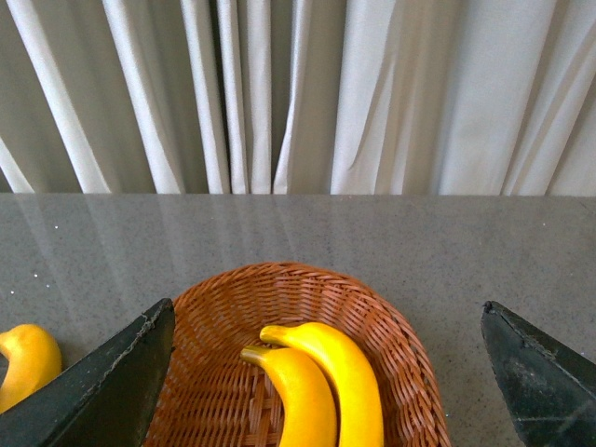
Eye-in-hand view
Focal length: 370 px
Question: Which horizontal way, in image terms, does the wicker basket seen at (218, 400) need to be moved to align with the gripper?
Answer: right

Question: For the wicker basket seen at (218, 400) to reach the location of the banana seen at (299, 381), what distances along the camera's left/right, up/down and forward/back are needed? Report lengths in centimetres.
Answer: right: 6.8 cm, then up: 2.8 cm, then back: 2.6 cm

